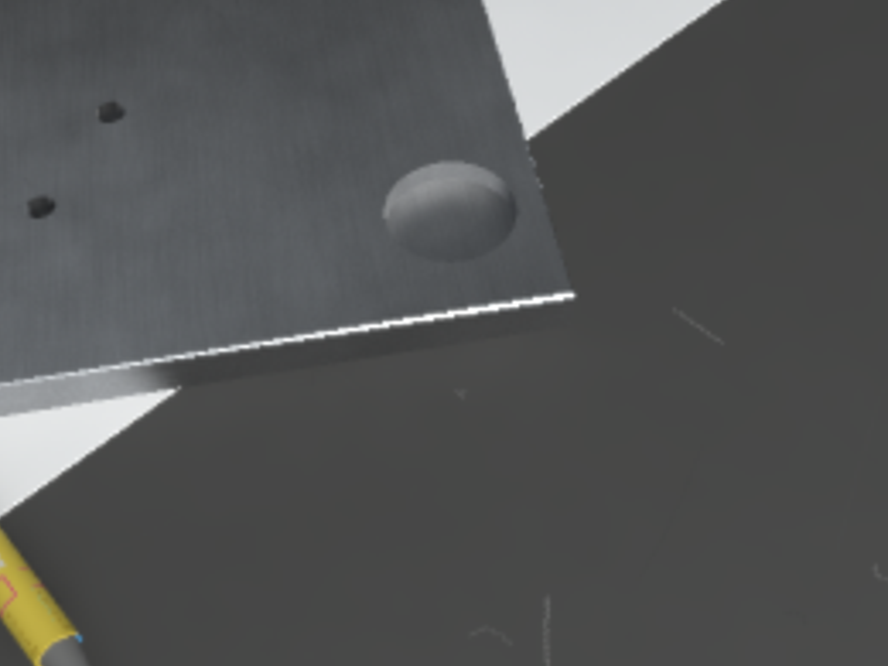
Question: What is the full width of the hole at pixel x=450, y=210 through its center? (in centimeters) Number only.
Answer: 3.4

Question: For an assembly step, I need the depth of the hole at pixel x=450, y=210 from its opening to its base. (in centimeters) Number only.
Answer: 0.6

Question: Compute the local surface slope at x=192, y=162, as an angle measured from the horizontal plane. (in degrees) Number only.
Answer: 0

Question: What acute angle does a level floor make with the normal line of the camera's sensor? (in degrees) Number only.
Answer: 54

